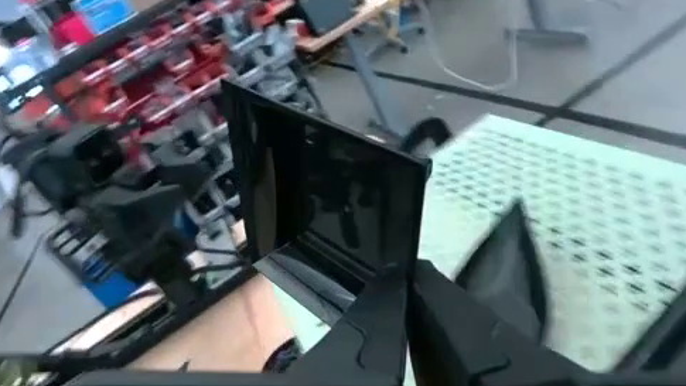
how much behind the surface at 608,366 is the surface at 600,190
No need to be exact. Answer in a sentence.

Seen from the camera, the surface at 600,190 lies further off than the surface at 608,366 by about 0.08 m.

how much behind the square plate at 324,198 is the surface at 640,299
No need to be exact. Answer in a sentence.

Seen from the camera, the surface at 640,299 lies further off than the square plate at 324,198 by about 0.07 m.

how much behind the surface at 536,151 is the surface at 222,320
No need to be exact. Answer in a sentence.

Seen from the camera, the surface at 222,320 lies further off than the surface at 536,151 by about 0.28 m.

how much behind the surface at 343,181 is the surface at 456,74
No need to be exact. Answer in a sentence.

Seen from the camera, the surface at 456,74 lies further off than the surface at 343,181 by about 2.98 m.

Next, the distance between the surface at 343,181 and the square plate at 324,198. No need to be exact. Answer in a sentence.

The square plate at 324,198 lies at a distance from the surface at 343,181 of about 0.01 m.

